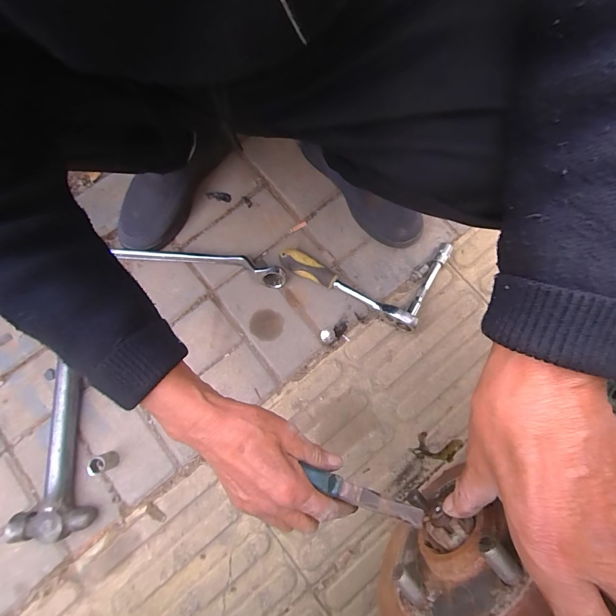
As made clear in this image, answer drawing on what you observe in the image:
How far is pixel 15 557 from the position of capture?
47.7 cm

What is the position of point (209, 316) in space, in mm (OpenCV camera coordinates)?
(-166, 14, 546)

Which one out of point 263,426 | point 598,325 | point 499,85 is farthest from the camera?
point 263,426

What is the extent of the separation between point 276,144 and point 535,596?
2.138ft

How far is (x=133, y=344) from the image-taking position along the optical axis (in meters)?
0.242

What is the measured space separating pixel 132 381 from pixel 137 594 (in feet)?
1.465

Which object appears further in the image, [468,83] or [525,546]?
[468,83]

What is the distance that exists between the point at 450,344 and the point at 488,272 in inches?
5.78

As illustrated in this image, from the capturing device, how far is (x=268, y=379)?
0.527 m

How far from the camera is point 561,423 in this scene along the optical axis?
15.6 centimetres

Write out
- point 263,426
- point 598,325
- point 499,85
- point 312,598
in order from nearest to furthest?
point 598,325
point 499,85
point 263,426
point 312,598

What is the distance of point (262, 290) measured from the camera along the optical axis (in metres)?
0.557

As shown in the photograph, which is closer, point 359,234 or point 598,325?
point 598,325

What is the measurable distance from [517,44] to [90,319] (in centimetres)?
33.3

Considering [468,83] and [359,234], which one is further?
[359,234]

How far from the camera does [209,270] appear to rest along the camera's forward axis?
22.02 inches

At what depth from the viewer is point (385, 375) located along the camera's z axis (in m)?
0.523

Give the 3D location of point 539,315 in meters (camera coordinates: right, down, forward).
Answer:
(0.110, 0.004, 0.153)

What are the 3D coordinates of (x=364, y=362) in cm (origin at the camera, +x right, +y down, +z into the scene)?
(9.2, 9.0, 52.7)

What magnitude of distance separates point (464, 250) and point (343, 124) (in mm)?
367

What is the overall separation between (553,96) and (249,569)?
0.619 metres

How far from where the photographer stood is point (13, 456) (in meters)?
0.505

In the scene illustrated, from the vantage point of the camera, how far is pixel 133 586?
1.546ft
